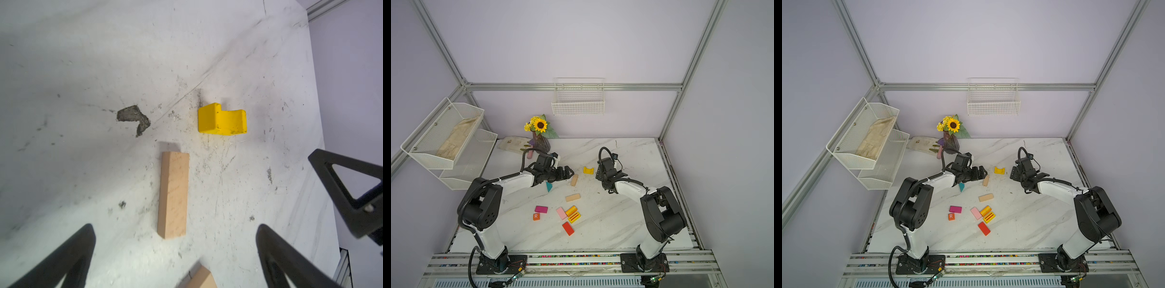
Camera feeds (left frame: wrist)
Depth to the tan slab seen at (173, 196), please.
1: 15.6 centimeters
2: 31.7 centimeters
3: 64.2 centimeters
1
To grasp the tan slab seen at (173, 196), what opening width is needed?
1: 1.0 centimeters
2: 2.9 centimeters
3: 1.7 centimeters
2
